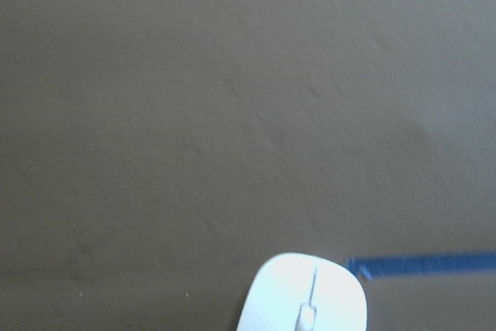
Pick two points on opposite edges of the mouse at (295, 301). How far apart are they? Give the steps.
True span ≈ 5.8 cm
Endpoints: (246, 301), (366, 301)
Span in pixels = 366 - 246 = 120 px
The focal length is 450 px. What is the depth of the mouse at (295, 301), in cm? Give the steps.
Depth = focal length · true span / span in pixels = 450 · 5.8 / 120 = 21.8 cm
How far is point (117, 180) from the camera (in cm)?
23.1
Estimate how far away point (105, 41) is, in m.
0.241
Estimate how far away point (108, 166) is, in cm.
23.2
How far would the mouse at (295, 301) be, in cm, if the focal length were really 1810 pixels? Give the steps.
Depth = focal length · true span / span in pixels = 1810 · 5.8 / 120 = 87.5 cm
